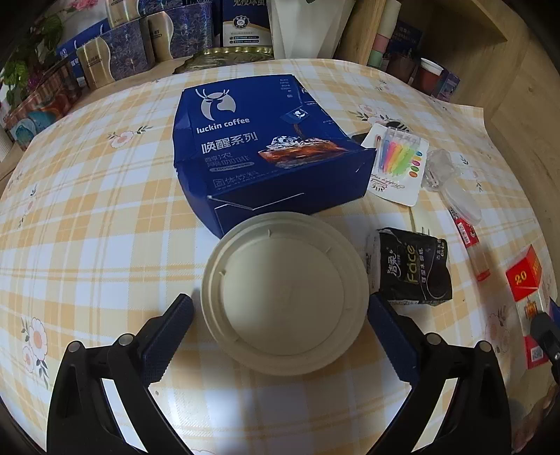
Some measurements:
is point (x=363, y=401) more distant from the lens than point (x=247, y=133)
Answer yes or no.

No.

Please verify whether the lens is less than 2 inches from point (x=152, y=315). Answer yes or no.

No.

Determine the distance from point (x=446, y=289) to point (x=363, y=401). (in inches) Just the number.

3.6

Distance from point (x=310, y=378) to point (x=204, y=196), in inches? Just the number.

4.5

